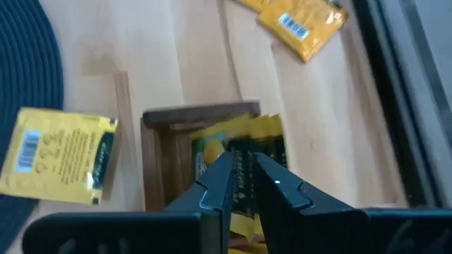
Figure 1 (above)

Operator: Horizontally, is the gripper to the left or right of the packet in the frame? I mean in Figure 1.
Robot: Right.
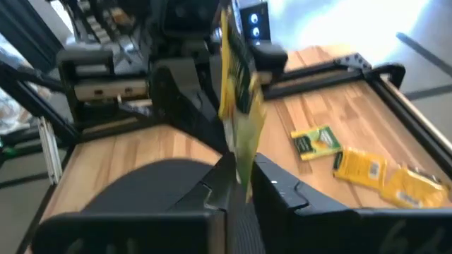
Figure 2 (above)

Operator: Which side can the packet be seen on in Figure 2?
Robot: Right.
